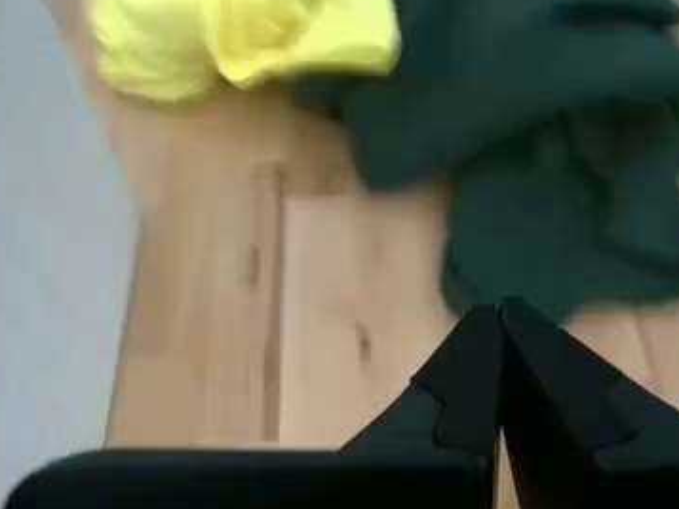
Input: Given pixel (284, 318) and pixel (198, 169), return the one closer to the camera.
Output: pixel (284, 318)
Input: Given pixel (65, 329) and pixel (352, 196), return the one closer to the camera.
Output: pixel (65, 329)
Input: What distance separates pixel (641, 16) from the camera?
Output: roughly 15.8 inches
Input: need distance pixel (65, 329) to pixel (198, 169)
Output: roughly 6.6 inches
